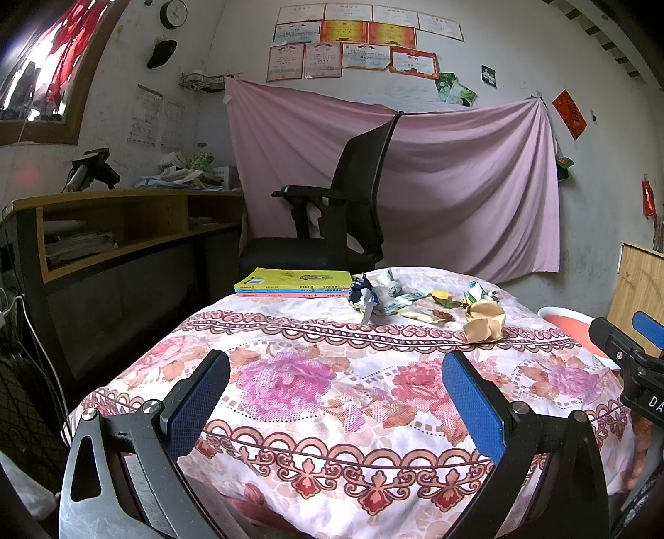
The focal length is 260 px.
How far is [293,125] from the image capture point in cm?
105.0

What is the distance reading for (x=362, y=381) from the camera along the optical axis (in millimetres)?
207

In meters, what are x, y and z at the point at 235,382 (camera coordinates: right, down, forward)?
(-0.083, 0.087, 0.192)

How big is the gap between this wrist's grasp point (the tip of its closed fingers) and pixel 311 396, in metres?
0.079

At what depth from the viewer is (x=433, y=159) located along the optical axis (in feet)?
3.581

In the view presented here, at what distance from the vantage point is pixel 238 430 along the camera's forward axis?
0.155 m

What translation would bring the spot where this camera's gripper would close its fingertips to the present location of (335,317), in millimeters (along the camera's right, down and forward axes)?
(4, 14, 195)

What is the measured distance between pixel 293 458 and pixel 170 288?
1.222 m

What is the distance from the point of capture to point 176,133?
95.1cm

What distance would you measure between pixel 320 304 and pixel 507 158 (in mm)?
1389

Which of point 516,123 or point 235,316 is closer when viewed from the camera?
point 235,316

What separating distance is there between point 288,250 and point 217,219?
444 millimetres

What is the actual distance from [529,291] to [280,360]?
167.6 centimetres

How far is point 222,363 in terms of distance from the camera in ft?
0.336

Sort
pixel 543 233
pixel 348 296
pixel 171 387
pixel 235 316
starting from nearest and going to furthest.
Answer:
pixel 171 387
pixel 235 316
pixel 348 296
pixel 543 233

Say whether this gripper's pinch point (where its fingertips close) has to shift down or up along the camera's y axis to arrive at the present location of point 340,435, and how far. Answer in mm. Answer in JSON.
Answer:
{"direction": "down", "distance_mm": 73}

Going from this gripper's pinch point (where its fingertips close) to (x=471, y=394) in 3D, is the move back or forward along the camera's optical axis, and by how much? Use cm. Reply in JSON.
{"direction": "back", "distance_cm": 5.0}

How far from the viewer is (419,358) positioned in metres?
0.241

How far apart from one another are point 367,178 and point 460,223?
707 mm

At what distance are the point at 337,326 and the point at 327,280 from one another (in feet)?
0.561

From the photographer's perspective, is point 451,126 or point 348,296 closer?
point 348,296

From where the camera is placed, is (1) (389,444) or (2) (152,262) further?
(2) (152,262)

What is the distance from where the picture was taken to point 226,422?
0.159 meters

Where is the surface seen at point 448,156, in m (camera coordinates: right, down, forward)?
(0.580, -0.619, 1.084)

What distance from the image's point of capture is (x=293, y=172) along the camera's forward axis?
1.101 metres

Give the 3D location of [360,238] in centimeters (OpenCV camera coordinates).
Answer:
(10.9, -16.4, 99.1)

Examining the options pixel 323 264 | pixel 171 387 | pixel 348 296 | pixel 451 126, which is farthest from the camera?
pixel 451 126
